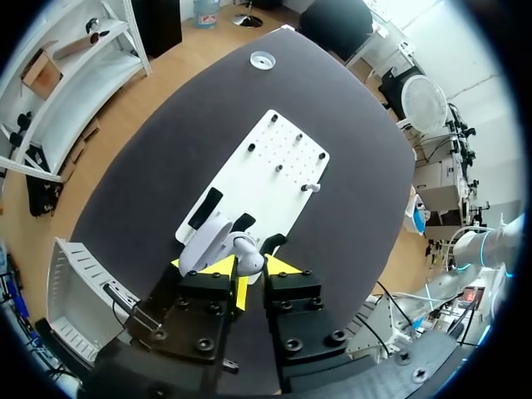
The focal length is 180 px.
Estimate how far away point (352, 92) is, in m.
0.401
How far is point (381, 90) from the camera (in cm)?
111.6
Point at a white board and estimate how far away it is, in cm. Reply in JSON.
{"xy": [261, 191], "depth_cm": 29.9}
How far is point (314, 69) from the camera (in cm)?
37.7
